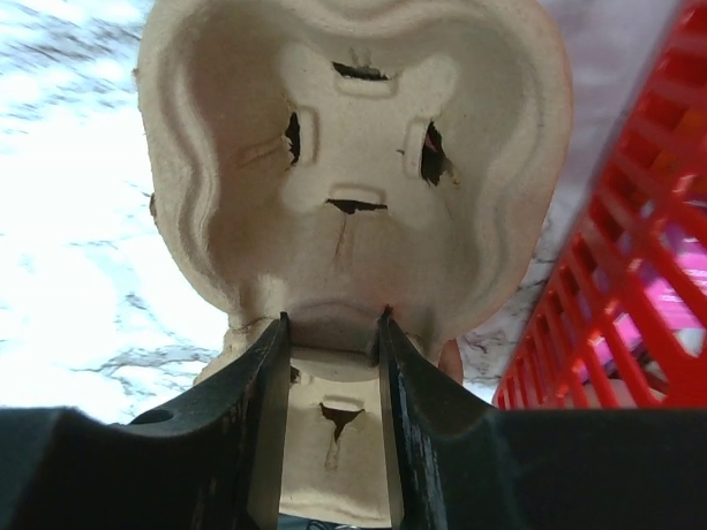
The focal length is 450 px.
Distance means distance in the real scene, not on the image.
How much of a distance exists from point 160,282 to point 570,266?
0.688 feet

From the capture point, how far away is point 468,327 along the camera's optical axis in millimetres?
148

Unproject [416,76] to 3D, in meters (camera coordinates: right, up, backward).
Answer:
(0.020, 0.058, -0.139)

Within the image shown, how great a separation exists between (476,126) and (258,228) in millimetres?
77

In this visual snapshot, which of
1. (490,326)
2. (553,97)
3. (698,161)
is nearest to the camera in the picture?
(553,97)

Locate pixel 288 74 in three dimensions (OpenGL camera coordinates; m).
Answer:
(-0.020, 0.059, -0.140)

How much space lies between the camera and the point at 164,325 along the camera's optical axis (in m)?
0.266

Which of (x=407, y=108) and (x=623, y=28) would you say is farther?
(x=623, y=28)

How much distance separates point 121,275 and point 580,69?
0.807 ft

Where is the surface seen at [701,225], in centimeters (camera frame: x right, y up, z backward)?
(9.9, 1.1, -12.6)

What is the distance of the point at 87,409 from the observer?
30.8 cm

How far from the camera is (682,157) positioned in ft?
0.463

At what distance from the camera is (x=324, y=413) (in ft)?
0.564

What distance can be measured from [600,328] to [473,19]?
11.9 centimetres

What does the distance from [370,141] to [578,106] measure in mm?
99

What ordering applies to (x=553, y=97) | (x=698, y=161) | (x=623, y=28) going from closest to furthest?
(x=553, y=97) → (x=698, y=161) → (x=623, y=28)

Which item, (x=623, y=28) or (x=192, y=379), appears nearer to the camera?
(x=623, y=28)

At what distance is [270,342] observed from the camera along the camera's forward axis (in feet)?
0.386

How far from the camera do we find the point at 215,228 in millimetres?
136

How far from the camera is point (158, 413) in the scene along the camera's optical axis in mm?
74

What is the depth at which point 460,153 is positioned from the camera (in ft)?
0.473

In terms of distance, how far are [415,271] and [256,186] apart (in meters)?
0.061
